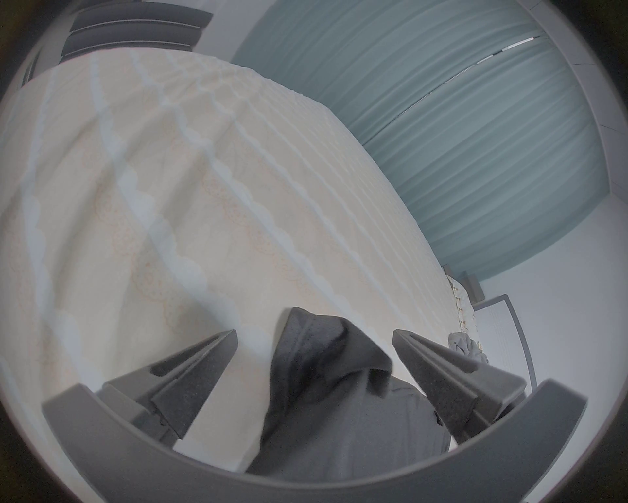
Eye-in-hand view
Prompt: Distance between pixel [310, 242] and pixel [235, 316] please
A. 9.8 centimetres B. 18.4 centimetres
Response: A. 9.8 centimetres

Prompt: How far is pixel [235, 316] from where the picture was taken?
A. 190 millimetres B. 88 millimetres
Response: B. 88 millimetres

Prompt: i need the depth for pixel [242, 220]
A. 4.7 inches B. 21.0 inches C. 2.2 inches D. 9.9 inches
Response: A. 4.7 inches

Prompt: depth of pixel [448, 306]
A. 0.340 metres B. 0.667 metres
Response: B. 0.667 metres

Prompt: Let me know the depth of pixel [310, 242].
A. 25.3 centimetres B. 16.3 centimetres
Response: B. 16.3 centimetres

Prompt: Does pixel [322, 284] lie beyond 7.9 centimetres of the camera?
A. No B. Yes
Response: B. Yes

